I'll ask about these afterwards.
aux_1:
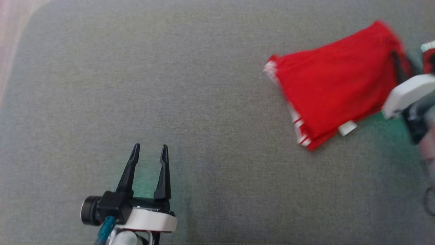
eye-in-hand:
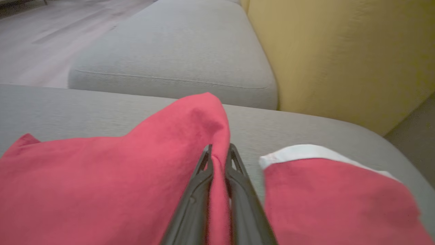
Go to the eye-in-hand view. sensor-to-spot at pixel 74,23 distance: 162.5 centimetres
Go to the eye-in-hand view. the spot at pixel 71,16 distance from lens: 178.4 centimetres
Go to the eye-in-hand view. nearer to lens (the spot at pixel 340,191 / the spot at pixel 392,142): The spot at pixel 340,191
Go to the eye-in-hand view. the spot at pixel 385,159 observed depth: 26.2 centimetres
